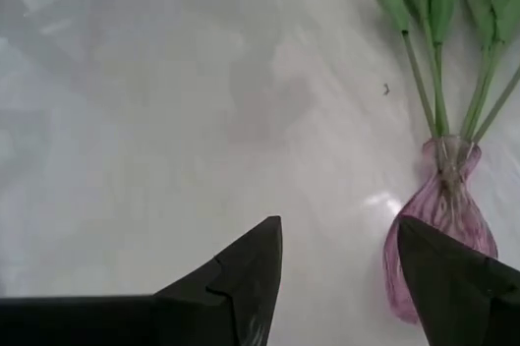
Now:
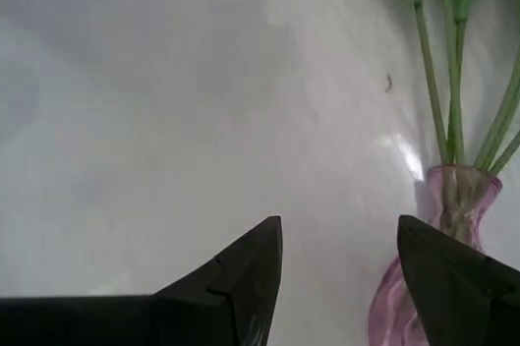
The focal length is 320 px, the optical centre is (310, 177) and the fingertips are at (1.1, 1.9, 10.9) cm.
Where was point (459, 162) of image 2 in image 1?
[446, 134]
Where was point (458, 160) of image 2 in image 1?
[445, 133]
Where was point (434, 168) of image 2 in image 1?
[427, 143]
